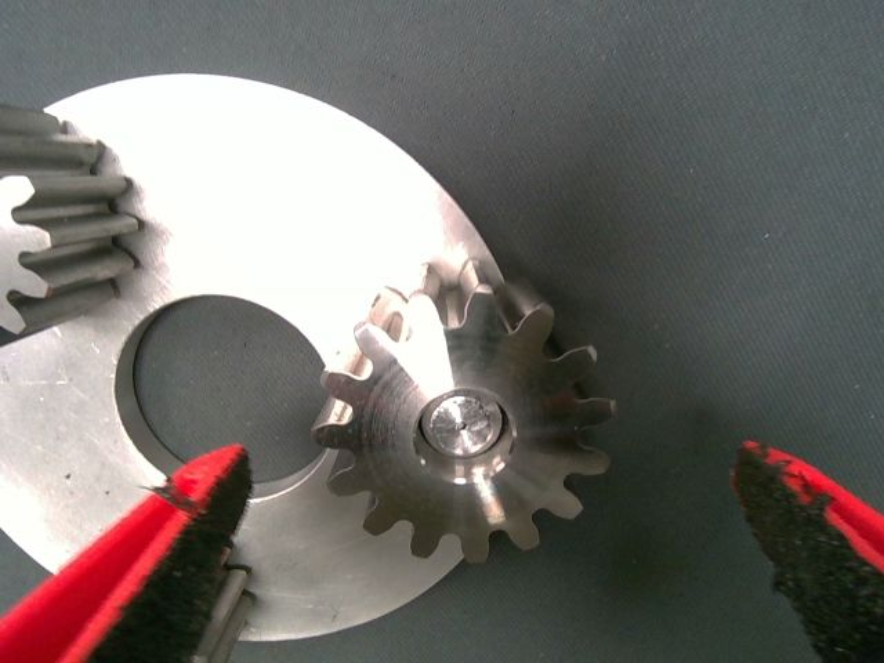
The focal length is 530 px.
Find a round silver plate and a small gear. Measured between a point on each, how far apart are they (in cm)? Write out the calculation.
Round silver plate: at (274, 203), depth ≈ 10.9 cm
Small gear: at (459, 421), depth ≈ 9.4 cm
Difference across the image ≈ 5.7 cm
Depth difference = 10.9 - 9.4 = 1.5 cm
Distance = √(difference across the image² + depth difference²) = √(5.7² + 1.5²) = 5.9 cm
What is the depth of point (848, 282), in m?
0.125
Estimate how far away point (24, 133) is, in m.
0.093
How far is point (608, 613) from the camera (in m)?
0.151
